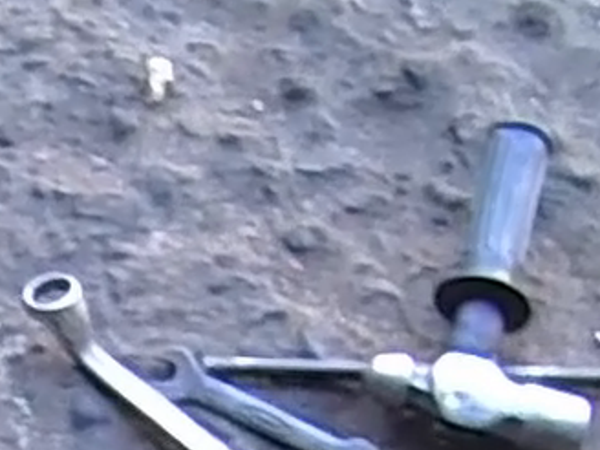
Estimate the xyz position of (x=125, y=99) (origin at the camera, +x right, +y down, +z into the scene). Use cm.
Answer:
(-10.8, -7.8, 79.8)

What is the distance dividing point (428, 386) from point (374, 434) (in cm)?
4.8

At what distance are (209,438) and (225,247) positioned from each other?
0.442 ft

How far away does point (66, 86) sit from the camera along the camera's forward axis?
0.804 m

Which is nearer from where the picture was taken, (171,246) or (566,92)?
(171,246)

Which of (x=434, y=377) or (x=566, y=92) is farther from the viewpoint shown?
(x=566, y=92)

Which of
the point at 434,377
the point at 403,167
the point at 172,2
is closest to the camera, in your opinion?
the point at 434,377

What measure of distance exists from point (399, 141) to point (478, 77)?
0.224ft

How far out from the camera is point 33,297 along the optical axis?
0.661 metres

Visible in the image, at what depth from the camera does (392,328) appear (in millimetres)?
698

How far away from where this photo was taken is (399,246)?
0.734 metres

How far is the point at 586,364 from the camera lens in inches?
27.21

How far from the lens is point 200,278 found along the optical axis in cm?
70.7

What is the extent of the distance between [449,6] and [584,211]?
18.2cm

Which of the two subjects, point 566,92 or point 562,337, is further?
point 566,92

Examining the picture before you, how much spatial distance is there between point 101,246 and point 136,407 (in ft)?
0.385

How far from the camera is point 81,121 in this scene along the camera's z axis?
78.7cm

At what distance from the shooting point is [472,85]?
31.71 inches

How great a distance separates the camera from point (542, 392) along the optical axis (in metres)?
0.633

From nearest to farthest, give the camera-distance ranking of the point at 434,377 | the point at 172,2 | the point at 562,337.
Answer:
the point at 434,377, the point at 562,337, the point at 172,2

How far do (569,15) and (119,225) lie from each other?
1.087ft

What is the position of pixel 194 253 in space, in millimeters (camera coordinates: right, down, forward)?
(-59, 16, 721)

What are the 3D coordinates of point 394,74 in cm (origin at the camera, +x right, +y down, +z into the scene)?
(5.9, -9.4, 81.2)
